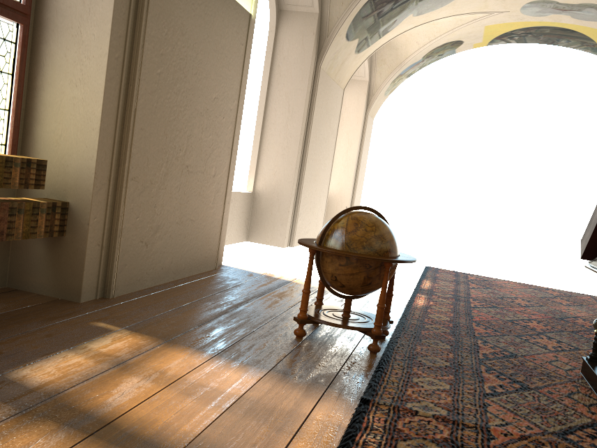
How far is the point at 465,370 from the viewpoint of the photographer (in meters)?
5.97

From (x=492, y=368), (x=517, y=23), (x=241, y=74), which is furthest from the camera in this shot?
(x=517, y=23)

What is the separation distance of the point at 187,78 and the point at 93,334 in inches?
146

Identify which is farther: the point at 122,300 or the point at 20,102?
the point at 122,300

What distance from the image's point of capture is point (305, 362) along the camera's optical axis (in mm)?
5555

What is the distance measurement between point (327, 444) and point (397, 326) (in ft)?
12.5

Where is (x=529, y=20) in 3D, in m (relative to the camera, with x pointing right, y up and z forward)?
(7.13, 6.26, 19.22)

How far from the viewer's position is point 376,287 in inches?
252

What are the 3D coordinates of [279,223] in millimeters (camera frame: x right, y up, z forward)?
(-436, 5, 14118)

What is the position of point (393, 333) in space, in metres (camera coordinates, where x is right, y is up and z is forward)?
(1.11, -1.27, 7.14)

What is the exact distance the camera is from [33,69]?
21.4 feet

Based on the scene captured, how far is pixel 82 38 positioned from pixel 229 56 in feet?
9.80

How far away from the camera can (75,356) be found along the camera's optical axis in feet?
15.8

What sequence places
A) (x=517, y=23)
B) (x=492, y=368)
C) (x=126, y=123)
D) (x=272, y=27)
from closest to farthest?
(x=492, y=368) < (x=126, y=123) < (x=272, y=27) < (x=517, y=23)

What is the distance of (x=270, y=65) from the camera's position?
13993 millimetres

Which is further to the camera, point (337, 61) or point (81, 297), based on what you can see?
point (337, 61)

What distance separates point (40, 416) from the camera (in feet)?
12.1

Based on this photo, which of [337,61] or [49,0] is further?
[337,61]

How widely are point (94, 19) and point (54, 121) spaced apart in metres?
1.11

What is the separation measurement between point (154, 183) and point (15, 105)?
1746 mm

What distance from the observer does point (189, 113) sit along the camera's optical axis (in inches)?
318

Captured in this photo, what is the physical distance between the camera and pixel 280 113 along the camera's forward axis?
46.0 feet

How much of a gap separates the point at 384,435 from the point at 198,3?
5904 mm
